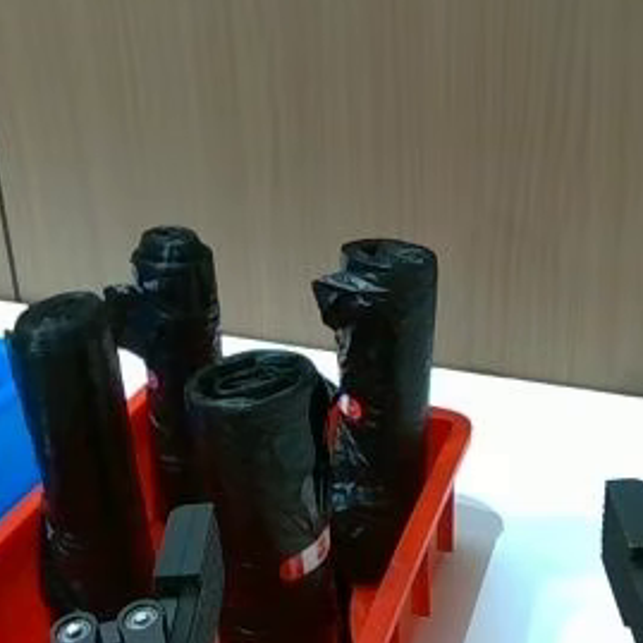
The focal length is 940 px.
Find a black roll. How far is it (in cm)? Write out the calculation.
Position in the image: (376, 302)
Edge pixels: (375, 240), (375, 579)
Span in the image = 579 - 240 = 339 px
Real span ≈ 16.5 cm
Distance from the camera = focal length × real span / span in the image = 940 × 16.5 / 339 = 45.8 cm
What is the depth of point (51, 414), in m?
0.372
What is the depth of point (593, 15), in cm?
55.2
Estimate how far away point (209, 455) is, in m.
0.326
